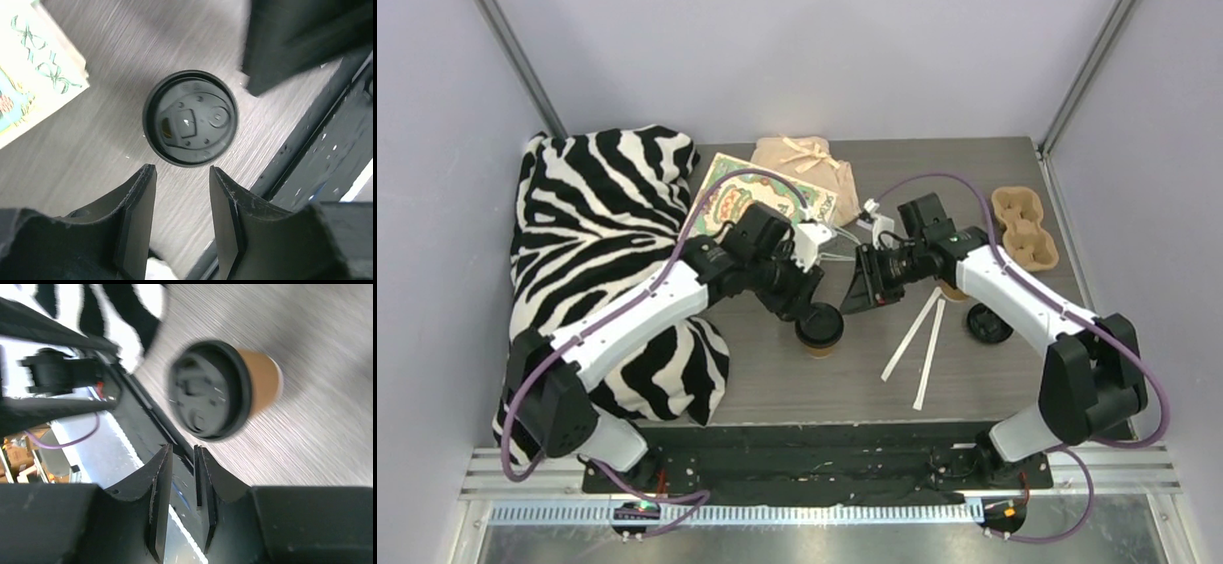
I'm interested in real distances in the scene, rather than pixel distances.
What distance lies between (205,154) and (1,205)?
0.26 meters

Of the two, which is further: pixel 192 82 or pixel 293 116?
pixel 293 116

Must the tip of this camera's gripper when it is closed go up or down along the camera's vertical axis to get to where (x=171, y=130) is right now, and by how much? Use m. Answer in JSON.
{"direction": "up", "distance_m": 0.027}

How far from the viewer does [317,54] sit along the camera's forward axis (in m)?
0.12

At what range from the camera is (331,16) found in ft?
0.33

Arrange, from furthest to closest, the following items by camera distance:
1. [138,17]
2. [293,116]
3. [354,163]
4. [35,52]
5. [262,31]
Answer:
[354,163], [293,116], [138,17], [35,52], [262,31]

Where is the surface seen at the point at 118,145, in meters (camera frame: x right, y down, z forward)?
(-0.087, 0.005, 0.289)

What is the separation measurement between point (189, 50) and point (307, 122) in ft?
0.71

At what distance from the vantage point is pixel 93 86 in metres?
0.27

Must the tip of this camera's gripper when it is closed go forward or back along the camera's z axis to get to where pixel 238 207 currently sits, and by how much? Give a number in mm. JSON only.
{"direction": "back", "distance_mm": 69}

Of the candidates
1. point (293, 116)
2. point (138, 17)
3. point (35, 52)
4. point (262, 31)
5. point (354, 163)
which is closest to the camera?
point (262, 31)

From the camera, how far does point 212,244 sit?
1.141 feet

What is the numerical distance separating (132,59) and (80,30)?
64mm

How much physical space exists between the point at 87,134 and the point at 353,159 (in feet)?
1.30

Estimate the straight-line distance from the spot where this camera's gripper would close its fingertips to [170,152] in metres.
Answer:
0.05

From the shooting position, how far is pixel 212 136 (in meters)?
0.20

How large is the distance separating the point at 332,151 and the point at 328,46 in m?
0.29

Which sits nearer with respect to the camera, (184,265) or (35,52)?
(35,52)

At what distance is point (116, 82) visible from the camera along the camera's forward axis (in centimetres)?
27.4

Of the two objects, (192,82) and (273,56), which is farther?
(192,82)

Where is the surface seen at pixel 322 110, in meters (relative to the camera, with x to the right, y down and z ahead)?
(0.210, -0.047, 0.352)

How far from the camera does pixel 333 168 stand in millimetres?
358

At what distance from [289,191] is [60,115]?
337 mm

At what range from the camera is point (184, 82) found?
18.7cm

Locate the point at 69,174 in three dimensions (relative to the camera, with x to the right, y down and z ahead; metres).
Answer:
(-0.147, 0.042, 0.285)

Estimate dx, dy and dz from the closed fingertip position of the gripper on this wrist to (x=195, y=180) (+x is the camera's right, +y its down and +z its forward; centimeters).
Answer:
(1.5, 3.7, 17.0)

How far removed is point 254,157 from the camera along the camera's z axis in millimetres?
330
